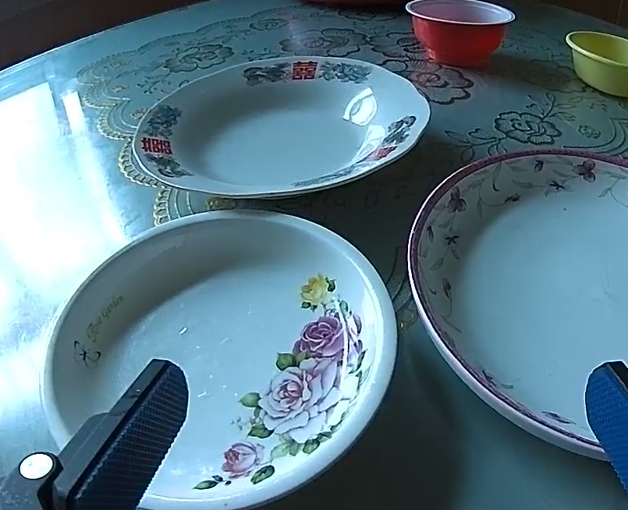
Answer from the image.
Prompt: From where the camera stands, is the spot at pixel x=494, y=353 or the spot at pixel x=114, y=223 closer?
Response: The spot at pixel x=494, y=353

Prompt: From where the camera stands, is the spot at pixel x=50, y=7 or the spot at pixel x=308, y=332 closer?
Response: The spot at pixel x=308, y=332

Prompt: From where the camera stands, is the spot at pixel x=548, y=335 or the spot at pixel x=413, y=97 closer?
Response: The spot at pixel x=548, y=335

